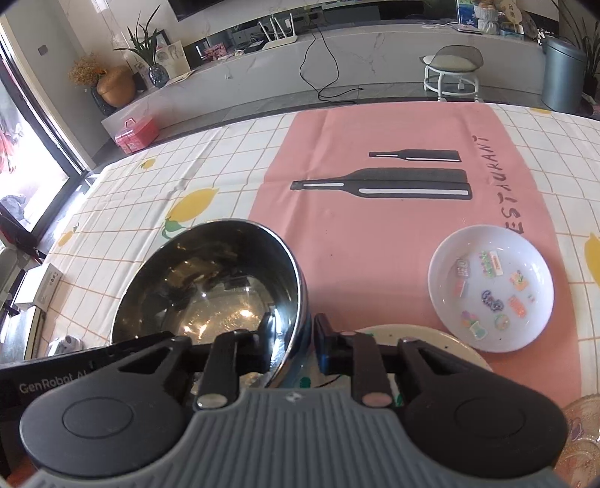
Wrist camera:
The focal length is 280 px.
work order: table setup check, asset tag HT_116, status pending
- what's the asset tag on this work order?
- the asset tag is HT_116.
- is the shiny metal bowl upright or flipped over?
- upright, open side up
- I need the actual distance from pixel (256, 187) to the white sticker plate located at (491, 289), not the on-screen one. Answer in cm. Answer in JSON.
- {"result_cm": 25.0}
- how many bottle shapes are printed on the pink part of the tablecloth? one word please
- two
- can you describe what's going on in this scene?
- a black gripper is reaching over a table covered with a pink and white checked cloth printed with lemons and bottles. there's a shiny metal bowl on the left, a white dish holding small colorful pieces on the right, and another plate partly hidden behind the gripper. behind the table are a long pale counter, a stool, a bin and some plants.
